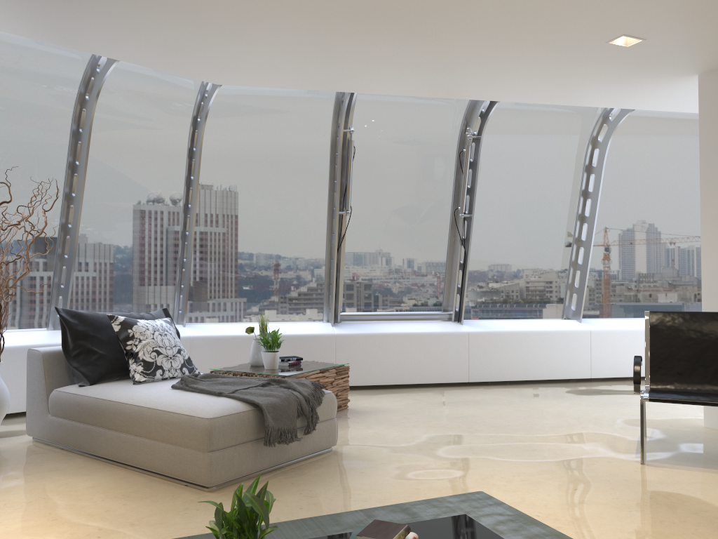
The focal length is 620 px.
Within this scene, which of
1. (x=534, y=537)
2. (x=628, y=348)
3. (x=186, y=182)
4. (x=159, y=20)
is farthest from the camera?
(x=628, y=348)

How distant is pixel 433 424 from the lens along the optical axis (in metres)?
5.15

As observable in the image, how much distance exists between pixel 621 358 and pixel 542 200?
6.98 feet

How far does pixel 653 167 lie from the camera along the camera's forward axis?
762 centimetres

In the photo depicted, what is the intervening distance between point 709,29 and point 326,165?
3835 mm

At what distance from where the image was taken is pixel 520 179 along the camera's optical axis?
734 cm

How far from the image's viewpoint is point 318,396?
4.19 meters

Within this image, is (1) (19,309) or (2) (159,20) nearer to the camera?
(2) (159,20)

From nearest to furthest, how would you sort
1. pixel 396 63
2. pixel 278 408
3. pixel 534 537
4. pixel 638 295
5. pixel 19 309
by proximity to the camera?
pixel 534 537
pixel 278 408
pixel 396 63
pixel 19 309
pixel 638 295

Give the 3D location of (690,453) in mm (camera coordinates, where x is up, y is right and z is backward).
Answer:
(-1261, 2269, -4259)

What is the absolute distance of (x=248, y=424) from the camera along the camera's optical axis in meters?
3.67

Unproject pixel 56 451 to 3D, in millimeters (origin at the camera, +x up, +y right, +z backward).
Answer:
(-1267, -2107, -4331)

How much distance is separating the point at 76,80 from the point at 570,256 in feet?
19.0

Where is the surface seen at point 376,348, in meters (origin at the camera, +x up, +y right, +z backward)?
(-0.88, 0.19, -6.91)

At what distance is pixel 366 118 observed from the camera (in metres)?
6.73

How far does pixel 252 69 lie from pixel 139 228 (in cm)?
232

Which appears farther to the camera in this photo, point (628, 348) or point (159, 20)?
point (628, 348)

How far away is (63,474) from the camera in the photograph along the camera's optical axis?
12.5 feet

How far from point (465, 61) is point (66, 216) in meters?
3.91

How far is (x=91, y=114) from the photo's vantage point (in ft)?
18.1

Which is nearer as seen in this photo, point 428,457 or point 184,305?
point 428,457

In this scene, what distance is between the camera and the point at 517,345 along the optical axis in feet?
23.7

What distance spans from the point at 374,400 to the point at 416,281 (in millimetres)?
1732
